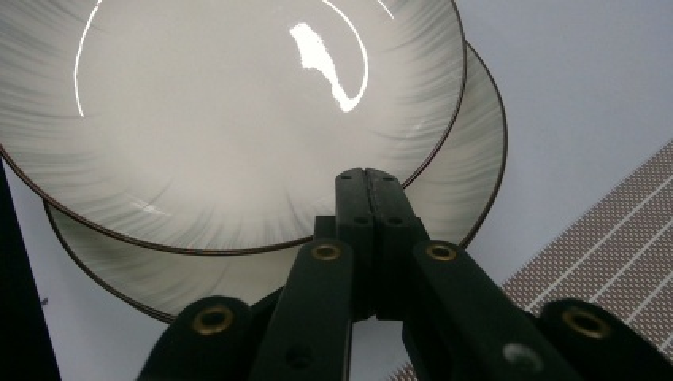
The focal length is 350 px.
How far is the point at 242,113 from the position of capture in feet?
0.57

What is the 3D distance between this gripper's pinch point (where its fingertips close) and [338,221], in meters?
0.03

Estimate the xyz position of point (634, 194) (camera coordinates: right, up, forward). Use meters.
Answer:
(0.141, -0.002, 0.162)

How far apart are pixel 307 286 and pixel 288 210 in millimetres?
84

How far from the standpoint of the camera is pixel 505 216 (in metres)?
0.16

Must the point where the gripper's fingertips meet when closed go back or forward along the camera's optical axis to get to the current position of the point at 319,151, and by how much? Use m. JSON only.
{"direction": "forward", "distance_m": 0.052}

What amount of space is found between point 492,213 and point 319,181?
0.08m

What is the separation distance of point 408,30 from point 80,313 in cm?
19.2

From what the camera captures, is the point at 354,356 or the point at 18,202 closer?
the point at 354,356

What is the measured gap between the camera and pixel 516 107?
0.19 meters

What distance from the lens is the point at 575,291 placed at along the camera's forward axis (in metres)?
0.14

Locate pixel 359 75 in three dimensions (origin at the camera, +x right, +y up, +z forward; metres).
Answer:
(0.012, 0.060, 0.182)

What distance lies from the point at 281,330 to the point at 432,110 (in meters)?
0.13

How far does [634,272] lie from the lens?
14.3 cm

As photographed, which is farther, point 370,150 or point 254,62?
point 254,62

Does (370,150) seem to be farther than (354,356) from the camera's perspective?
Yes

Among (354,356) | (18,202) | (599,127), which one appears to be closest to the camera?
(354,356)

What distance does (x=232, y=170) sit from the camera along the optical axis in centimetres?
16.0

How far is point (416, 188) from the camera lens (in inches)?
5.65

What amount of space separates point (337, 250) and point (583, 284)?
12.4 cm

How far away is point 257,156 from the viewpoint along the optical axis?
0.16 metres

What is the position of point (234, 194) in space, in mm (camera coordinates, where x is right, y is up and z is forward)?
(-45, -2, 151)

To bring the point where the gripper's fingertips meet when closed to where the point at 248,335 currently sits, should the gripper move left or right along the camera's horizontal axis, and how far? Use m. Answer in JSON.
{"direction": "left", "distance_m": 0.023}

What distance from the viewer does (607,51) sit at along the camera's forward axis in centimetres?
21.4

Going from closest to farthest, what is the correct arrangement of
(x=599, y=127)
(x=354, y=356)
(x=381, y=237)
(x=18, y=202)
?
(x=381, y=237), (x=354, y=356), (x=18, y=202), (x=599, y=127)

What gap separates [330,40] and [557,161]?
5.25 inches

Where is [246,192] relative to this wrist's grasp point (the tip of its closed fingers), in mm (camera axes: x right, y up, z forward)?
(-48, 5, 40)
